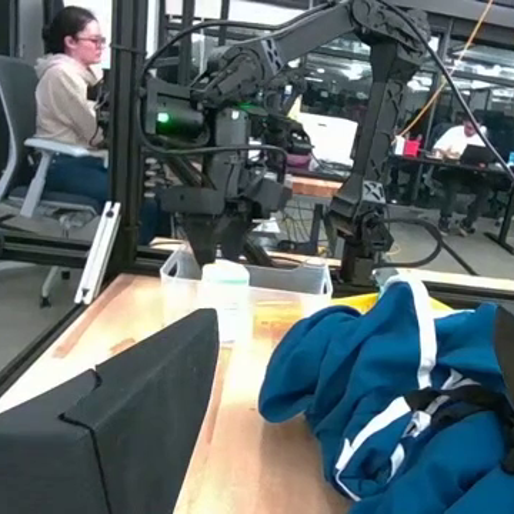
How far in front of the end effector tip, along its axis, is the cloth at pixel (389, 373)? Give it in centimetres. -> About 17.9 centimetres
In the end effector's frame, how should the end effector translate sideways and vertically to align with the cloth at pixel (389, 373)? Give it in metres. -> Right 0.034 metres and down 0.135 metres
